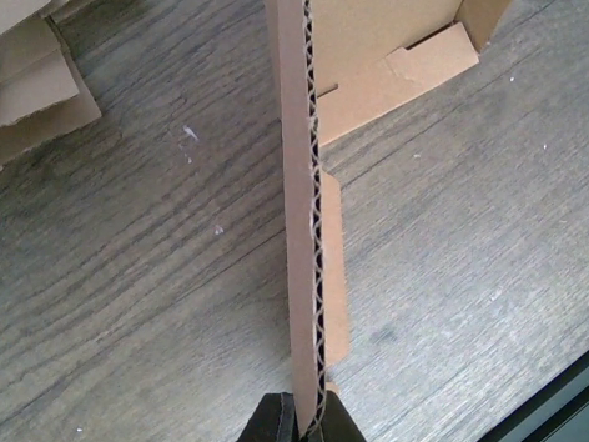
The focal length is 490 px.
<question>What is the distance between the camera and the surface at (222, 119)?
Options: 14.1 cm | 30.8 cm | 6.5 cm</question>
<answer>30.8 cm</answer>
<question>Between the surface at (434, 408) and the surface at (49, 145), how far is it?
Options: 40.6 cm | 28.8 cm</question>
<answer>28.8 cm</answer>
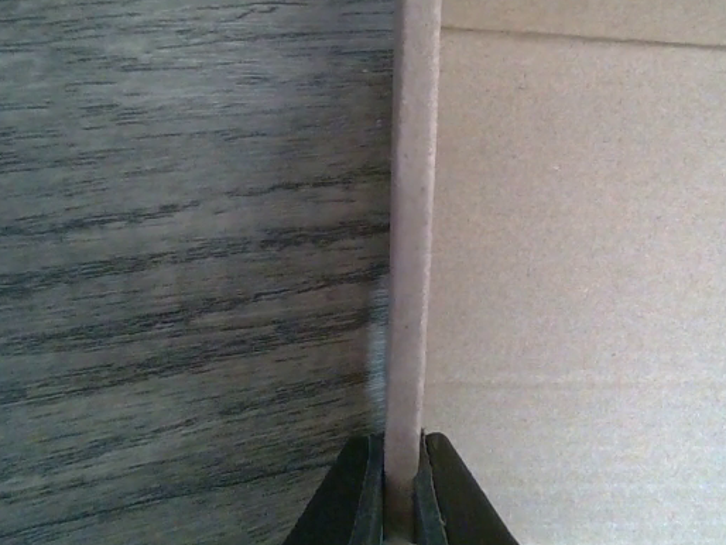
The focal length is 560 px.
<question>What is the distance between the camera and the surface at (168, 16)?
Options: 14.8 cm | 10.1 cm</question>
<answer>10.1 cm</answer>
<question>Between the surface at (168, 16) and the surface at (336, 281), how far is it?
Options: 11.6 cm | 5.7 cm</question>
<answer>5.7 cm</answer>
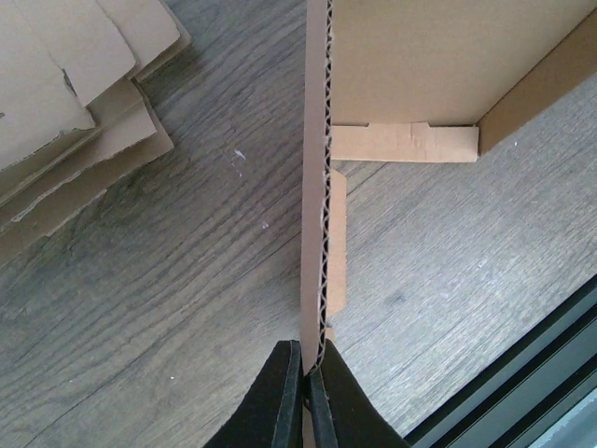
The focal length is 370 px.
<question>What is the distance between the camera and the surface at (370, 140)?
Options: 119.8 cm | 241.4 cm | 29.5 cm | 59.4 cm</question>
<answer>29.5 cm</answer>
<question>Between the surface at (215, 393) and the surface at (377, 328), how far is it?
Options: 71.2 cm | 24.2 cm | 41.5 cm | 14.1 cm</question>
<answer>14.1 cm</answer>
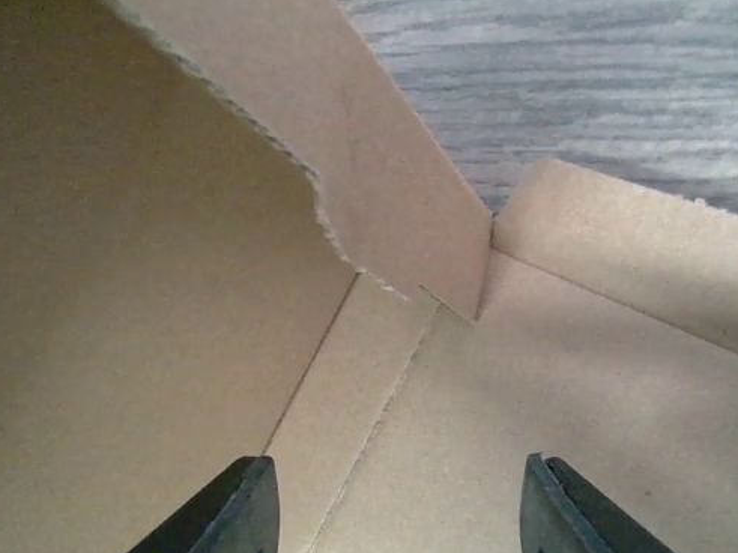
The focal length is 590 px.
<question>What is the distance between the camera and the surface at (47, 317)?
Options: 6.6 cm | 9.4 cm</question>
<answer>9.4 cm</answer>
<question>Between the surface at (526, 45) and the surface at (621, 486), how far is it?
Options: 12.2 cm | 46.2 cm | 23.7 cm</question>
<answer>12.2 cm</answer>
